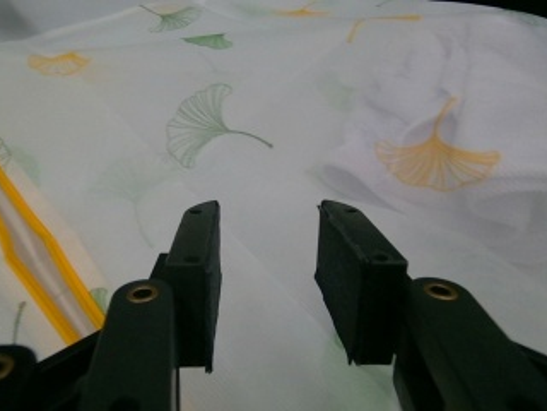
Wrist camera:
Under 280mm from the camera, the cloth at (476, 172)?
Yes
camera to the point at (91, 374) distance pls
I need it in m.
0.049m
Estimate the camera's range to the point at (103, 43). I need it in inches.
11.1in
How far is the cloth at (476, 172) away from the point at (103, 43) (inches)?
10.8in
